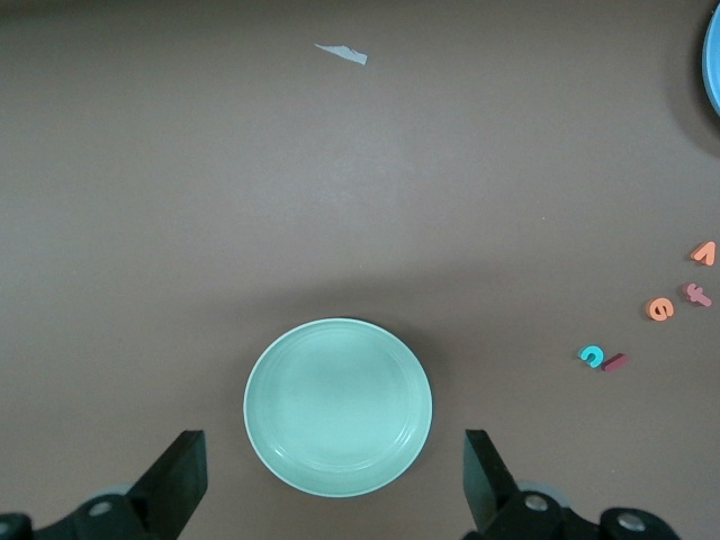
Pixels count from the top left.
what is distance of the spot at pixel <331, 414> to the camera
~48 cm
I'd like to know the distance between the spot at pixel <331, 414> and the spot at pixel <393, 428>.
~7 cm
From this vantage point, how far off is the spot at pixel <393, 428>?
~48 cm
